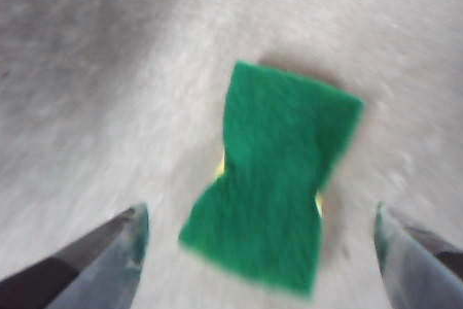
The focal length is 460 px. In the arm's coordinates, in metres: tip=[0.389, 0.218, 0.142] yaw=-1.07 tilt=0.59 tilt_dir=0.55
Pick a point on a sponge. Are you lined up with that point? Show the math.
Sponge: pixel (289, 124)
Going straight down, the gripper lands at: (265, 219)
Error right in the image ≈ 0.011 m
Error up in the image ≈ 0.045 m
Image right, in the arm's axes = (cos(yaw), sin(yaw)) = (cos(-1.07), sin(-1.07)) = (0.480, -0.877)
Image up, in the arm's axes = (-sin(yaw), cos(yaw)) = (0.877, 0.480)
Move = error right × image right + error up × image up = 0.011 × (0.480, -0.877) + 0.045 × (0.877, 0.480) = (0.045, 0.012) m
Goal = tip + move = (0.389, 0.218) + (0.045, 0.012) = (0.434, 0.230) m
Distance to move = √(0.045² + 0.012²) = 0.047 m
Lined up (within 0.02 m)? 0.047 ≥ 0.02, so no
